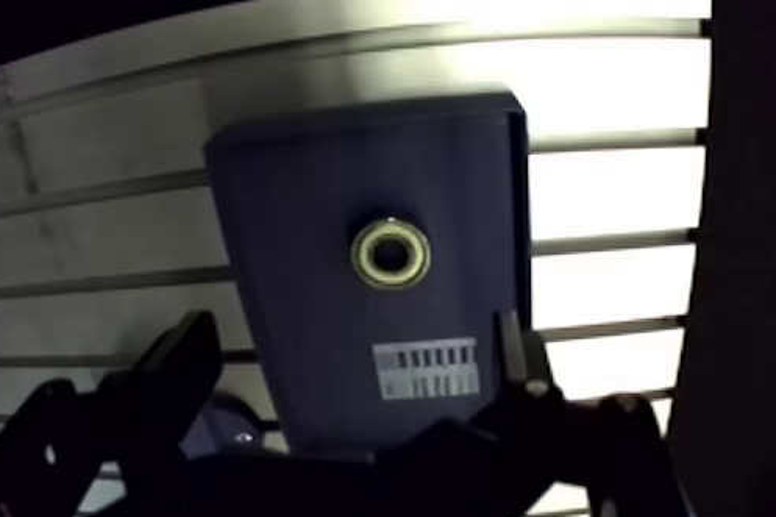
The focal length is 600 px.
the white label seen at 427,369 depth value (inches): 11.7
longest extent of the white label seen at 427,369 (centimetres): 4.9
